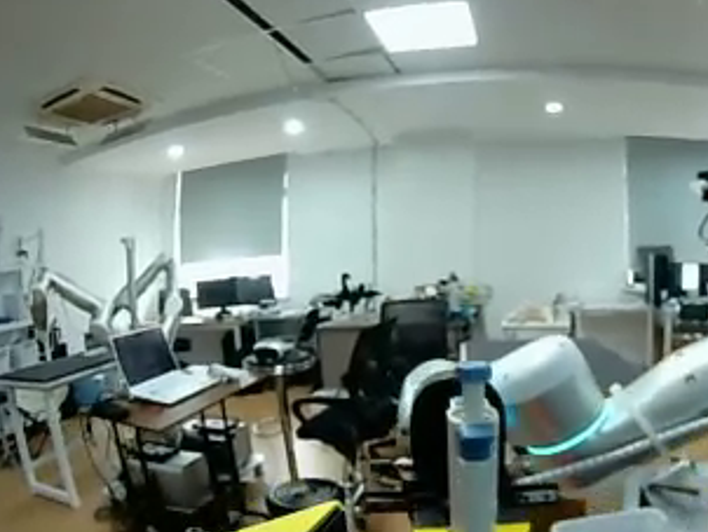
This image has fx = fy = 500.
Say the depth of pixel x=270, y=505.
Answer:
171.2 centimetres
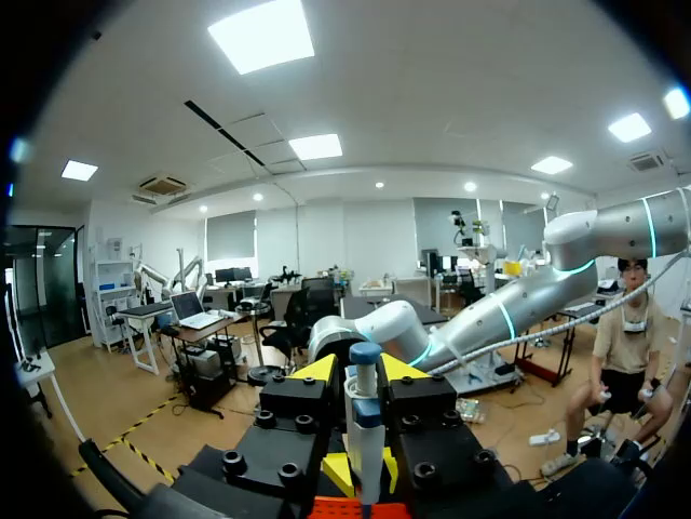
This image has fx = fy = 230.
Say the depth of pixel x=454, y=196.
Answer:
459.5 centimetres
